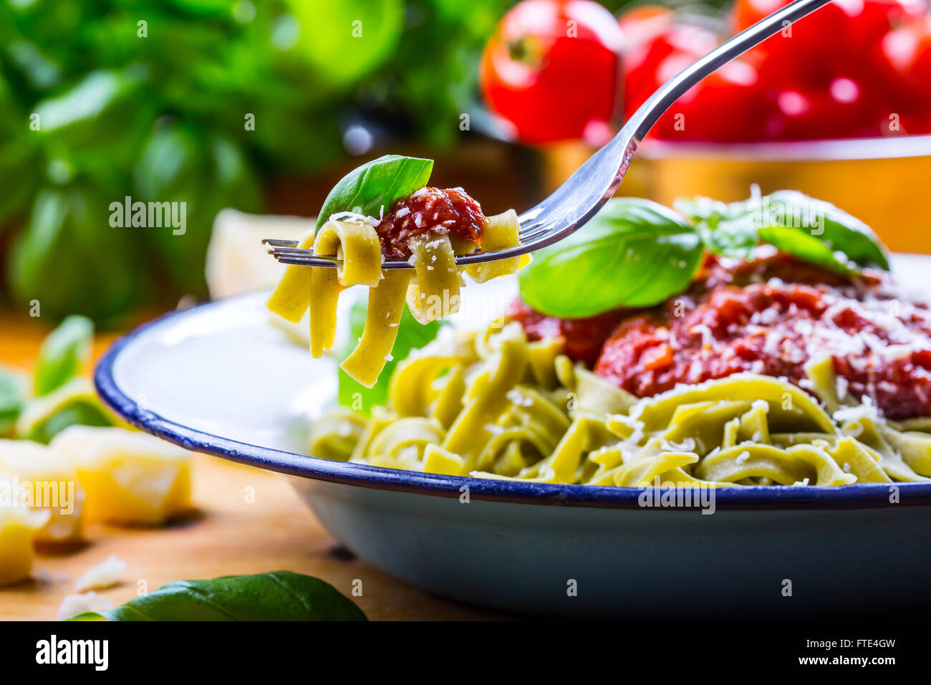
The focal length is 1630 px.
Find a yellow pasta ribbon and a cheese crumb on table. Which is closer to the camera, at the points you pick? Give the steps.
Yellow pasta ribbon: pixel (379, 328), depth: about 32.4 cm
Cheese crumb on table: pixel (127, 474), depth: about 40.4 cm
Compare the depths: 32.4 < 40.4
Answer: yellow pasta ribbon
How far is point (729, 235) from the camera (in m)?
0.385
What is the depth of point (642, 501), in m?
0.295
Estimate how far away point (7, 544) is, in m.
0.362
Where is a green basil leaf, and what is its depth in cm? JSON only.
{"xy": [236, 602], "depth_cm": 31.7}
